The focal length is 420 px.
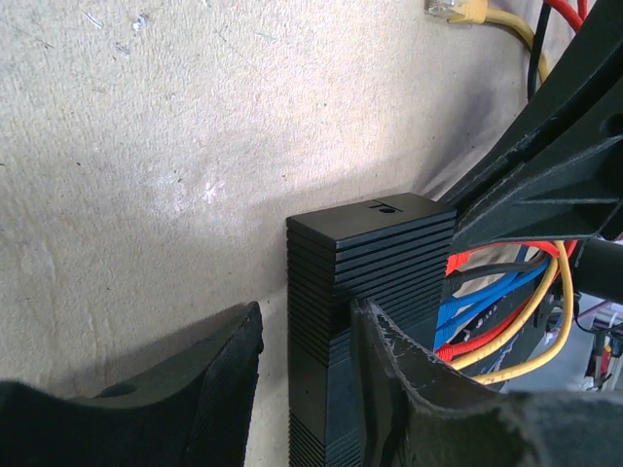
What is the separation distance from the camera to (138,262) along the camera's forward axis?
11.9 centimetres

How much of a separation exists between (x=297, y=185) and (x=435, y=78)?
9.5 centimetres

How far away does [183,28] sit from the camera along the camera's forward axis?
0.363 ft

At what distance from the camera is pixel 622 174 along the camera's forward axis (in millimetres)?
170

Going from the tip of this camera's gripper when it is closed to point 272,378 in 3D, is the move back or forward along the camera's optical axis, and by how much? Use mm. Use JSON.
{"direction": "forward", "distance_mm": 22}

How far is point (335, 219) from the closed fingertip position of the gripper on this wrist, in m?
0.032

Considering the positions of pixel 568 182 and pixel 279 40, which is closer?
pixel 279 40

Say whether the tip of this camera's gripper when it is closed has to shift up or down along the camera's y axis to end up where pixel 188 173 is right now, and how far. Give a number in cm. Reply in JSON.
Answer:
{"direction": "up", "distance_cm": 4.3}

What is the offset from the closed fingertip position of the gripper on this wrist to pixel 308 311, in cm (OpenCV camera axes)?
(-0.1, 0.3, 0.5)

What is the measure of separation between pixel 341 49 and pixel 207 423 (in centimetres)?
12.8

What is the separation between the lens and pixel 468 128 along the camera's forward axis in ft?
0.753

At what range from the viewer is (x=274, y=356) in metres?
0.168

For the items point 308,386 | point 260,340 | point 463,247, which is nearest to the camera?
point 260,340

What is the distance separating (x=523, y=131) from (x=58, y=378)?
0.604 feet

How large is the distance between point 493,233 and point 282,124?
0.361ft

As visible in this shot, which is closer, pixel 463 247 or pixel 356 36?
pixel 356 36

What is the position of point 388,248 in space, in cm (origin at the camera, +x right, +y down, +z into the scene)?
(2.8, 0.5, 15.0)

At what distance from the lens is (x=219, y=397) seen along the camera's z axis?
8.4 centimetres

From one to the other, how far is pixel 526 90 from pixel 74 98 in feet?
0.889

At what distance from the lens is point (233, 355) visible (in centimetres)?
9.9

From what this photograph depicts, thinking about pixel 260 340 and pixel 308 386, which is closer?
pixel 260 340

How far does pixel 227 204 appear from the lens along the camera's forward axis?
13.4 cm

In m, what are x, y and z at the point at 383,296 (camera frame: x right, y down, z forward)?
(0.027, 0.024, 0.156)

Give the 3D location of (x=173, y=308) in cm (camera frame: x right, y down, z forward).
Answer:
(-4.2, 2.3, 13.0)

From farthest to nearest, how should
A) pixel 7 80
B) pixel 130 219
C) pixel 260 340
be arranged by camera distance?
pixel 260 340 → pixel 130 219 → pixel 7 80

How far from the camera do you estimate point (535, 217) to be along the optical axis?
0.191m

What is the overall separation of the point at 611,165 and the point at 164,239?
18.2 cm
